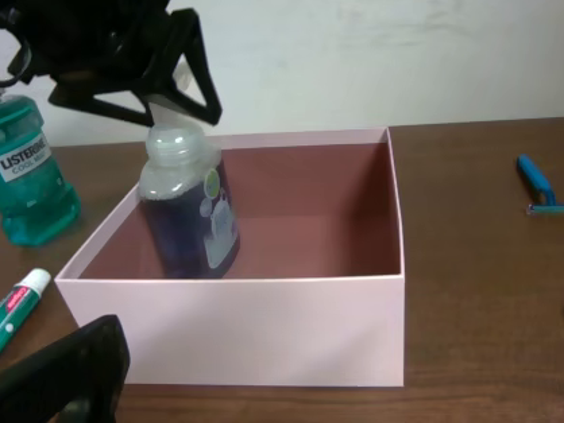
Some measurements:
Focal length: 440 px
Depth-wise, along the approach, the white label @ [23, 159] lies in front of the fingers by 29.9 centimetres.
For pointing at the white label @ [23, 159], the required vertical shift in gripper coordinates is down.
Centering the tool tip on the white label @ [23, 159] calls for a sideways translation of 29.2 centimetres to the left.
